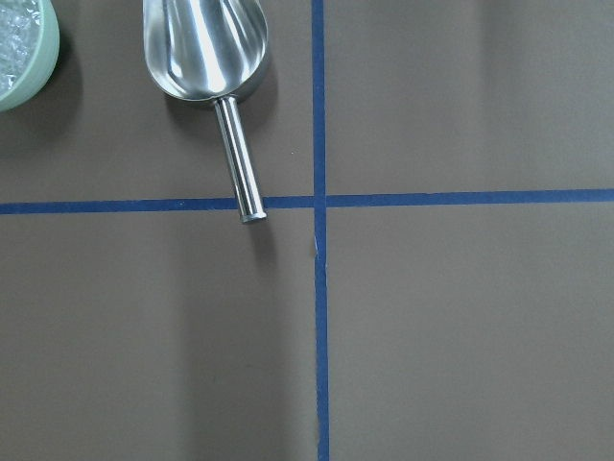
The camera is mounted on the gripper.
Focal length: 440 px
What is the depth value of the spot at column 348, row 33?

36.7 cm

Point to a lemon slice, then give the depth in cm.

no lemon slice visible

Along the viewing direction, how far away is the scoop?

35.1 cm

